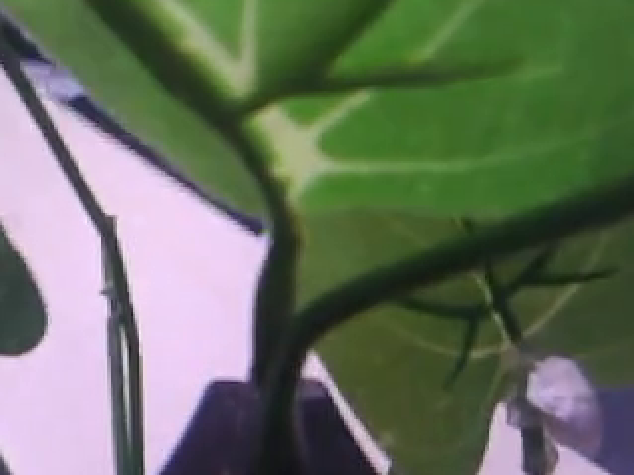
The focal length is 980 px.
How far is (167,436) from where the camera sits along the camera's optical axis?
487 millimetres

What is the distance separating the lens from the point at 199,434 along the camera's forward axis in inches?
3.94

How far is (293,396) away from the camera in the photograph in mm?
110

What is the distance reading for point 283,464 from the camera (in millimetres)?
97

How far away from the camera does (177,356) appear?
525mm

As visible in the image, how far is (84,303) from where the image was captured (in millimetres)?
553

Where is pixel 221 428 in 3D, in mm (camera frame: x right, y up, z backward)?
(-10, -19, -101)

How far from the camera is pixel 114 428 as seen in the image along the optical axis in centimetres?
48.9

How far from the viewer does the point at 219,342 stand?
0.534 metres

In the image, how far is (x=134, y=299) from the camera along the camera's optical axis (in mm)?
556
